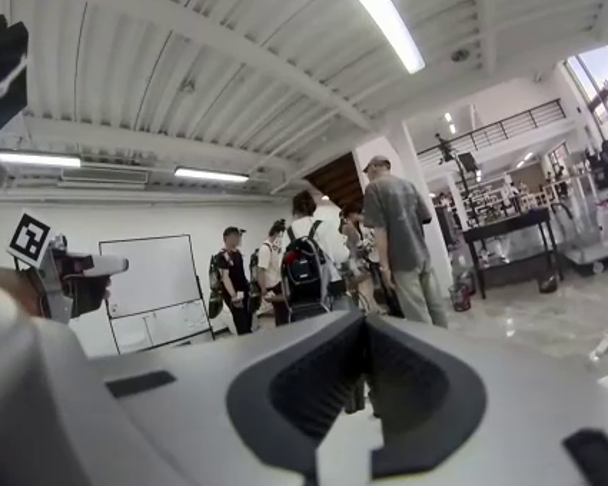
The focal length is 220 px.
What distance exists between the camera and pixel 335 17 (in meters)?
1.16

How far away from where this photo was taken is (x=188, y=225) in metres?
4.01

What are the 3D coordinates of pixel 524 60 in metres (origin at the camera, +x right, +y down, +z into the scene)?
(2.629, -2.250, 1.104)

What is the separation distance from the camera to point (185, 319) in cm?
320.2

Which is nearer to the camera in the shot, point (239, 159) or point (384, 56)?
point (384, 56)

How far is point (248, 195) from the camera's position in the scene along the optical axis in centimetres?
454.1

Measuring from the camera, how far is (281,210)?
210.24 inches

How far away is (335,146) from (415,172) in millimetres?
1488

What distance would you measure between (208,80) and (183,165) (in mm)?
1888

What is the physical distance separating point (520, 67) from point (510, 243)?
7.855ft

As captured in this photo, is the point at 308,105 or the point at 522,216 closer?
the point at 522,216

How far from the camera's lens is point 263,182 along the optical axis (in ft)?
15.14

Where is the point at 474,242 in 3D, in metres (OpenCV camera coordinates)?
(1.890, 0.060, 1.917)

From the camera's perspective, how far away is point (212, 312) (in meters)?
2.84

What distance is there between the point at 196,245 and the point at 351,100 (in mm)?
3634

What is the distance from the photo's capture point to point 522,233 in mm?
1844

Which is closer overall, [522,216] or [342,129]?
[522,216]

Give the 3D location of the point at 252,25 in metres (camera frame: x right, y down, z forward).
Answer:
(-0.533, -1.644, 1.194)

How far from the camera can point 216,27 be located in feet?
3.69

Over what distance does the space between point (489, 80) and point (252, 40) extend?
2889 mm

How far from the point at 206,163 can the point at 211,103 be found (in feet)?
4.96
